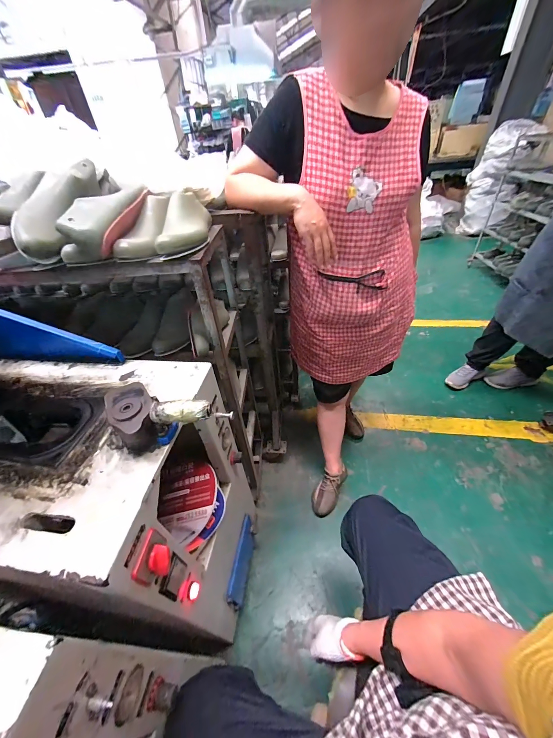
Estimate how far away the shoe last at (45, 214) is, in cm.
54.6
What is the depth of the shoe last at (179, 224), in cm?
59.0
